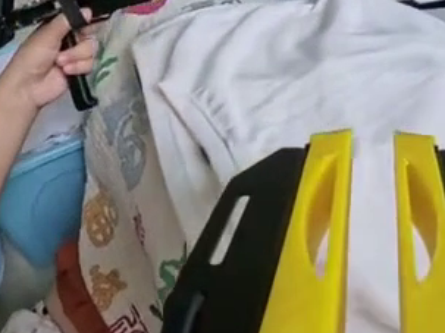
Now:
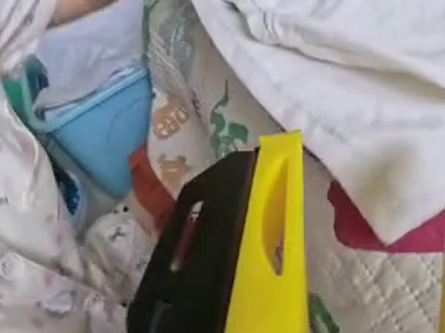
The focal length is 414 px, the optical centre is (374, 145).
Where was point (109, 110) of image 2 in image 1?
[37, 179]
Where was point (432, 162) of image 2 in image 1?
out of view
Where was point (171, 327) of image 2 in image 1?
on the gripper
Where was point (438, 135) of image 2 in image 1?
out of view
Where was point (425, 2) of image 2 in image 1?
out of view
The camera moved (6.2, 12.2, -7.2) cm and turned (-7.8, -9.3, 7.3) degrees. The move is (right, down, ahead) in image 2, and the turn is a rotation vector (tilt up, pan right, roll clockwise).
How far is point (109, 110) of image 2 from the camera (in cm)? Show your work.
Match in image 1: (37, 179)
Lens distortion: too large to triangulate
Depth by eye ≈ 81.5 cm
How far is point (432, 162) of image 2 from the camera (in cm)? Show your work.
Match in image 1: out of view, so can't triangulate
Depth by eye ≈ 24.8 cm
